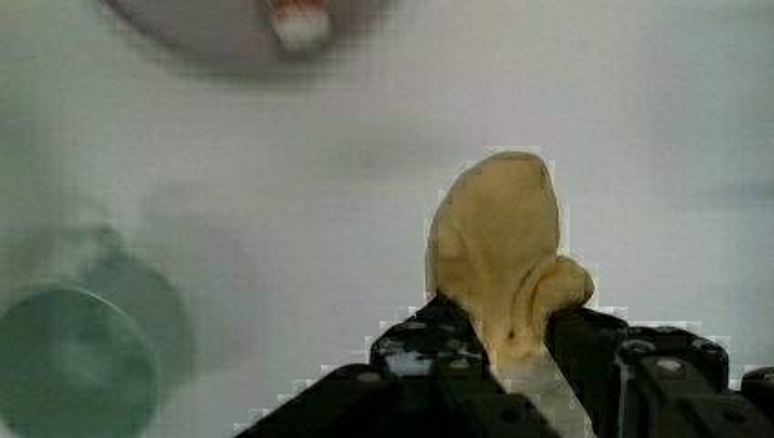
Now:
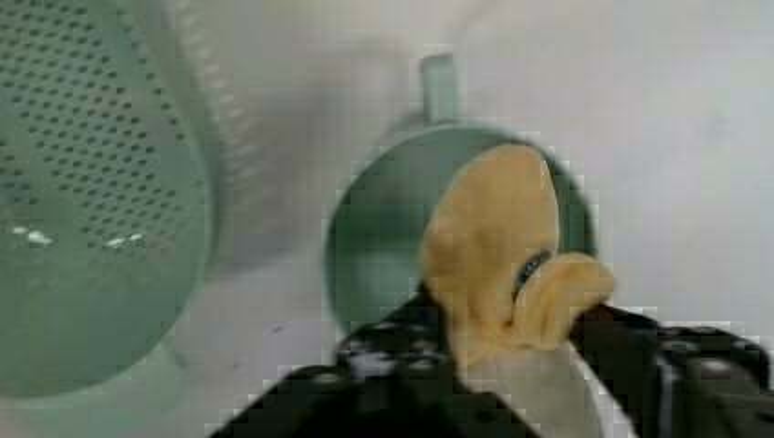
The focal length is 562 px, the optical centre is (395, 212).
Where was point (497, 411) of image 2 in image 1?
on the gripper
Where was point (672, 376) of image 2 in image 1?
on the gripper
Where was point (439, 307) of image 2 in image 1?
on the gripper
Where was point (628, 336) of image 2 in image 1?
on the gripper
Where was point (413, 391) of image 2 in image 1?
on the gripper
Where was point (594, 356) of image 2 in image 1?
on the gripper
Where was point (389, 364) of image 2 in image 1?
on the gripper
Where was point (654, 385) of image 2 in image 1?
on the gripper
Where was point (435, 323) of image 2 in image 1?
on the gripper
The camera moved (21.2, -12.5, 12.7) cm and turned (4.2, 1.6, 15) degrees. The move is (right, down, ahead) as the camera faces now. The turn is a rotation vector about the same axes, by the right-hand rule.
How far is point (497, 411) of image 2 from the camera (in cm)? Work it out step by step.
In image 1: it moves with the camera, so can't triangulate
Depth: about 8.7 cm
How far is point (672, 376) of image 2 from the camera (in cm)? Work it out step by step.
In image 1: it moves with the camera, so can't triangulate
Depth: about 11.8 cm
